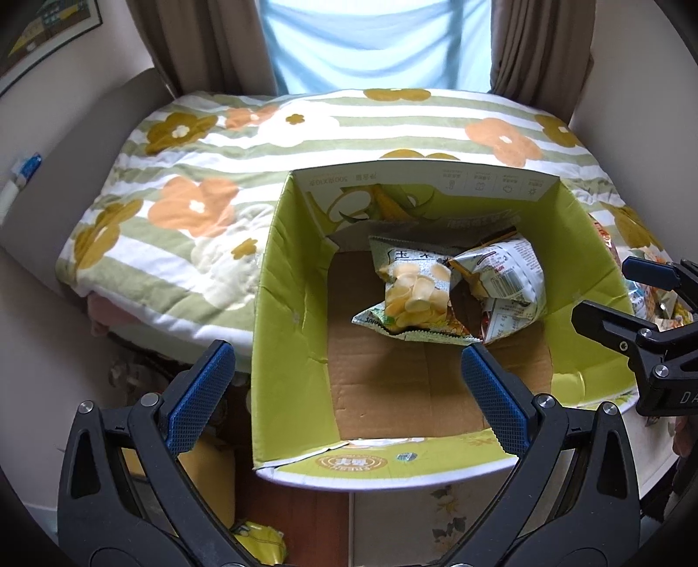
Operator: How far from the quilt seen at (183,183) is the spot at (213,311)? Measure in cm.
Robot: Somewhere around 45.3 centimetres.
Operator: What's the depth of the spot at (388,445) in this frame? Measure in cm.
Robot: About 20.3 centimetres.
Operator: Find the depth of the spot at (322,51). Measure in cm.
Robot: Estimated at 91.0 centimetres.
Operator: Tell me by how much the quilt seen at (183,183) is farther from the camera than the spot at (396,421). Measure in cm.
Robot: It's 45.2 centimetres deeper.
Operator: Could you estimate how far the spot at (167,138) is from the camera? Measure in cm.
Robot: Its depth is about 78.4 centimetres.
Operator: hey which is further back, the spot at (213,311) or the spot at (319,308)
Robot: Farther: the spot at (213,311)
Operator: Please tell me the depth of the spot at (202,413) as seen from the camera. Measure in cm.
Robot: The depth is 7.6 centimetres.
